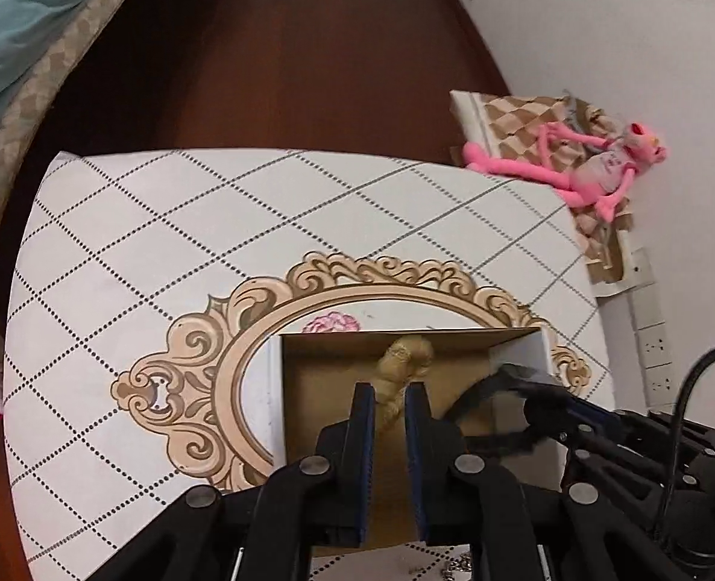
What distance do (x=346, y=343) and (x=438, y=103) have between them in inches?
42.35

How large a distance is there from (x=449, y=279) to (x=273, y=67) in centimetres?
95.8

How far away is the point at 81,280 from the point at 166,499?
0.173 meters

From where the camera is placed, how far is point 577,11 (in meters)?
0.678

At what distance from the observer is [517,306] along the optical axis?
0.319 metres

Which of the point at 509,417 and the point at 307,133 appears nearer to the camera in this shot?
the point at 509,417

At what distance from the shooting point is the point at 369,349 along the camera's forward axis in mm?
243

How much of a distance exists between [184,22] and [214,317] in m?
1.257

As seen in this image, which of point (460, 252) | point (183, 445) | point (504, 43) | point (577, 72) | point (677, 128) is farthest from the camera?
point (504, 43)

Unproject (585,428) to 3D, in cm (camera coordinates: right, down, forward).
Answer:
(11.1, 6.8, 14.7)

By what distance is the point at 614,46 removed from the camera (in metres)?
0.602

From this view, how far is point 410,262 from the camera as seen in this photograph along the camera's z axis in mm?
304

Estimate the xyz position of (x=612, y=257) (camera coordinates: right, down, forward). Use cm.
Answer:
(56.9, -7.8, 68.8)

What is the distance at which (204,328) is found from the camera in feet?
0.808

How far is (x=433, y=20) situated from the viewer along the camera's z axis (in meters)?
1.257

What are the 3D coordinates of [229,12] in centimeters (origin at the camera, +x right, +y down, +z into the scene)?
(-47.6, -98.2, 98.2)

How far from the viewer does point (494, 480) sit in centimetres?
6.9

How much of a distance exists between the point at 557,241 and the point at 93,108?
1.126m

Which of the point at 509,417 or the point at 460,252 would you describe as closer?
the point at 509,417

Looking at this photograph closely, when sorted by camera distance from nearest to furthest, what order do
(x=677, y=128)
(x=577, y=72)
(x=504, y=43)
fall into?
(x=677, y=128) < (x=577, y=72) < (x=504, y=43)

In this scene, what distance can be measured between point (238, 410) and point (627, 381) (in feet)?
2.747

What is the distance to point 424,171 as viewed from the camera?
13.37 inches

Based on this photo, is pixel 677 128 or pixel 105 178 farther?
pixel 677 128
